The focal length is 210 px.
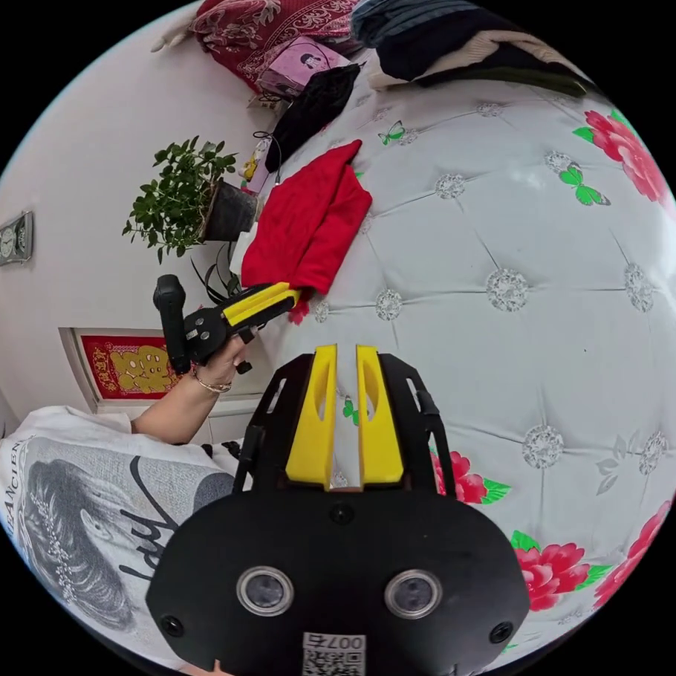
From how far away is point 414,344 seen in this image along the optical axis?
0.623 ft

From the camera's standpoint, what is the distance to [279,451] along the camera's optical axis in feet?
0.21

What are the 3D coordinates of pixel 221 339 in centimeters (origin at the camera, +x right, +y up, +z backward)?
(-13.8, -0.1, -22.5)

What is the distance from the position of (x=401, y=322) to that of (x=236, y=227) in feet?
2.09

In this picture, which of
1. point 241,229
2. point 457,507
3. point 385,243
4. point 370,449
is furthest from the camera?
point 241,229

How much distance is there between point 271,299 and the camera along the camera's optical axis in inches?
10.77

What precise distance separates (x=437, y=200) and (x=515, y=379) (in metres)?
0.18

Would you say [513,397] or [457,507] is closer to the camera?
[457,507]

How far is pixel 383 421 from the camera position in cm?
7.4

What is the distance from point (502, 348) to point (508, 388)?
1.18 inches

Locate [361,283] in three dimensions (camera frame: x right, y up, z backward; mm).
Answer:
(29, 67, -250)

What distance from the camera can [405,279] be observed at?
202mm

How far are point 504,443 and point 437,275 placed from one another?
0.15 metres

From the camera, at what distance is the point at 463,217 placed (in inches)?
6.09

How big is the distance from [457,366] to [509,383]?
0.04 metres

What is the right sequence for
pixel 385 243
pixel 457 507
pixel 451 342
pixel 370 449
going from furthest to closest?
pixel 385 243 > pixel 451 342 > pixel 370 449 > pixel 457 507

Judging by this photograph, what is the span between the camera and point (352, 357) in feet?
0.83

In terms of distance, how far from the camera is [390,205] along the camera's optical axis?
0.22 metres

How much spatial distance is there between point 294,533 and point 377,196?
1.019 ft

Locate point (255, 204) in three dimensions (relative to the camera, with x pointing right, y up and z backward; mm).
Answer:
(-269, 444, -585)

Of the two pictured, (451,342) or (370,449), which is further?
(451,342)

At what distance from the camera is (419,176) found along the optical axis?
0.19m
